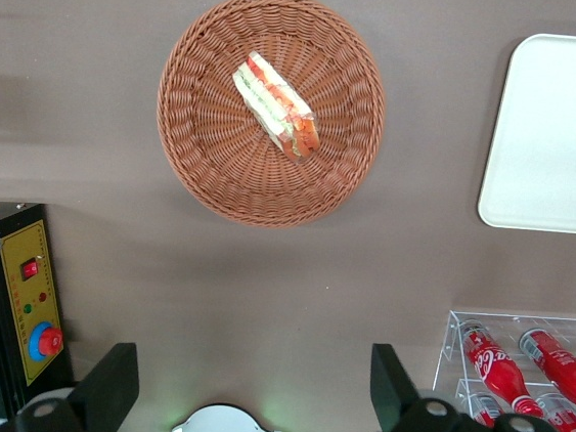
Determine the distance from the spot at (x=444, y=387) to the spot at (x=320, y=137). (in cm) Digits only.
Answer: 48.2
Estimate the distance that separates the basket @ (x=270, y=109) and the tray @ (x=556, y=136). (in cm) Digits only.
Answer: 41.2
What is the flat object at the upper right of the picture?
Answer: It is a white tray with rounded corners.
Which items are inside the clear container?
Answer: Bottles with red labels
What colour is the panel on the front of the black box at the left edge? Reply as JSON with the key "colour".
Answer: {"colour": "yellow"}
Work out how far the tray @ (x=556, y=136) is from the camera's viewpoint. (in cm) Digits only.
Answer: 56.0
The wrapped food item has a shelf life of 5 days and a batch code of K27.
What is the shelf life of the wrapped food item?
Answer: Its shelf life is 5 days.
